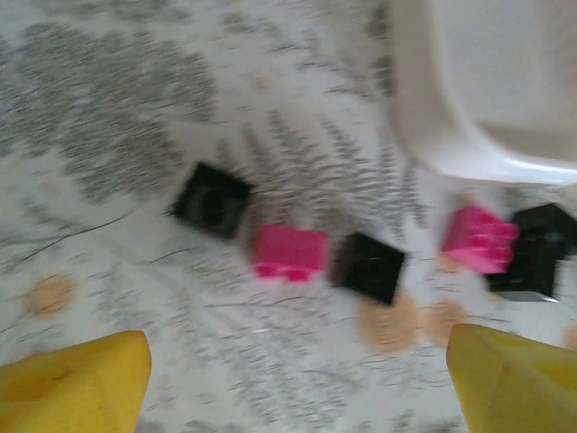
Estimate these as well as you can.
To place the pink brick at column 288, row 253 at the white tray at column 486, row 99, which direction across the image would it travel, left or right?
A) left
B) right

B

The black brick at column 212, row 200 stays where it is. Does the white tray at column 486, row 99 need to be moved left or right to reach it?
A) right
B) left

B

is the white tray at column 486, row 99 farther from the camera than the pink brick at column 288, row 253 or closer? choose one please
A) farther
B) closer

A

